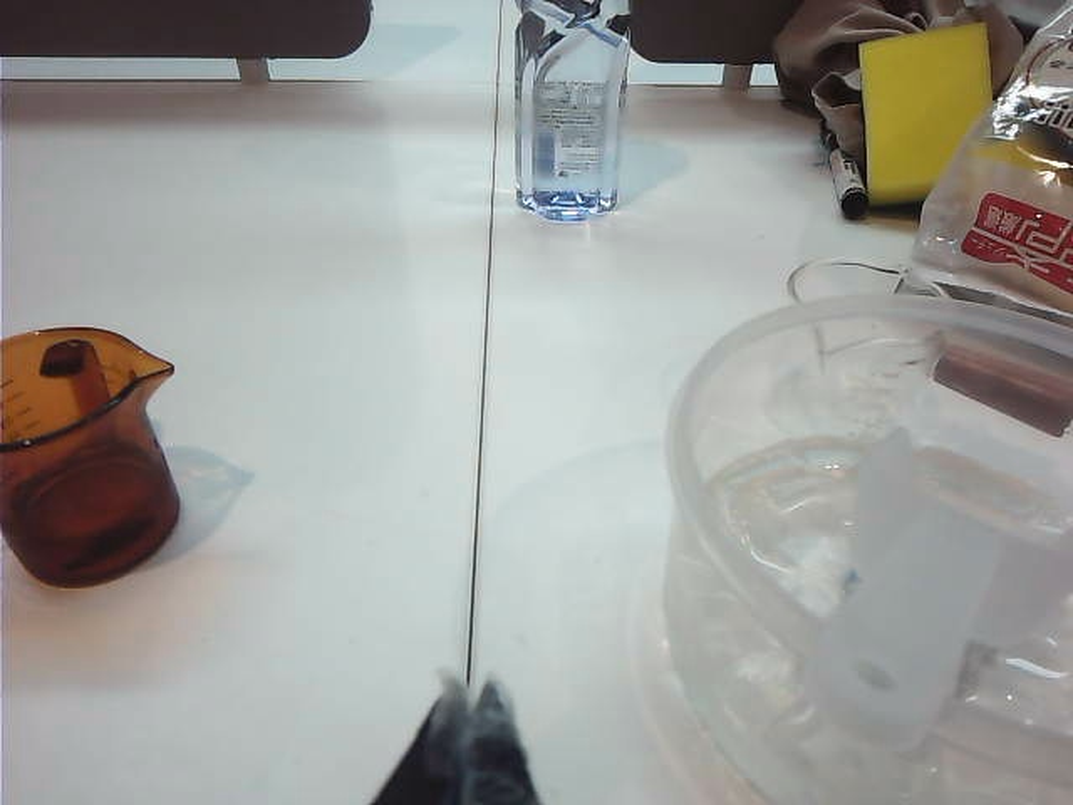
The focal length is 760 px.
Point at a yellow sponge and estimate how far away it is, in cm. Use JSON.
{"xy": [926, 83], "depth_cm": 44.4}
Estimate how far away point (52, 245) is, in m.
0.41
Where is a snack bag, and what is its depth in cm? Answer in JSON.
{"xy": [996, 218], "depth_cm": 34.1}
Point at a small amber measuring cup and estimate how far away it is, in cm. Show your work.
Position in the image: (88, 487)
Edge pixels: (89, 329), (89, 584)
Size in pixels = 584 - 329 = 255 px
Physical size ~ 8.0 cm
Distance from the camera = focal length * physical size / size in pixels = 760 * 8.0 / 255 = 23.8 cm
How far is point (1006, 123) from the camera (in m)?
0.35
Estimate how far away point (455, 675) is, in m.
0.22
